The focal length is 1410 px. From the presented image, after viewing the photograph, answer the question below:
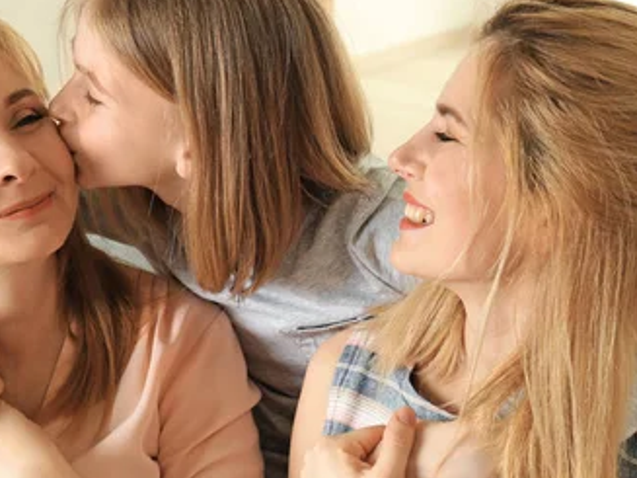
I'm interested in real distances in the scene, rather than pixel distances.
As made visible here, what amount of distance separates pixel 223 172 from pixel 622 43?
1.47ft

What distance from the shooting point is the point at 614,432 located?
1.18 m

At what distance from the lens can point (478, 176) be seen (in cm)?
121

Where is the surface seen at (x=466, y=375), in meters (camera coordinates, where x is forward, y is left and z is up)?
(1.34, -0.14, -0.13)

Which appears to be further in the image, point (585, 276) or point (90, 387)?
point (90, 387)

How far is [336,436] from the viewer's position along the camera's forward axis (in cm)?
132

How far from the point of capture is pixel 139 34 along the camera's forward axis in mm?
1438

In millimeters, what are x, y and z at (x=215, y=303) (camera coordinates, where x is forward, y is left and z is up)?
(1568, 115, -71)

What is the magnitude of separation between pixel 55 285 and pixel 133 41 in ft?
0.89

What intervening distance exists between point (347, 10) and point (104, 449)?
13.1 ft

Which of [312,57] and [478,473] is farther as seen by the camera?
[312,57]

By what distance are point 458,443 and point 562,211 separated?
0.71 ft

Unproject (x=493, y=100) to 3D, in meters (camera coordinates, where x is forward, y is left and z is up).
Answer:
(1.21, -0.15, 0.12)

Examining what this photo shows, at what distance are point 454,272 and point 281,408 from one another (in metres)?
0.43

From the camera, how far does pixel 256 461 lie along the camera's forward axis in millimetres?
1469

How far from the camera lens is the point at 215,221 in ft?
4.80

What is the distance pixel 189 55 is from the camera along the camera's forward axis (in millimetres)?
1430

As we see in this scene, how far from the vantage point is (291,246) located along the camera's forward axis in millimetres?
1531

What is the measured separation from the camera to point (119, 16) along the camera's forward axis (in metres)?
1.45

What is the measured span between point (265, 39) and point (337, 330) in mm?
315

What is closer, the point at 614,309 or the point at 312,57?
the point at 614,309
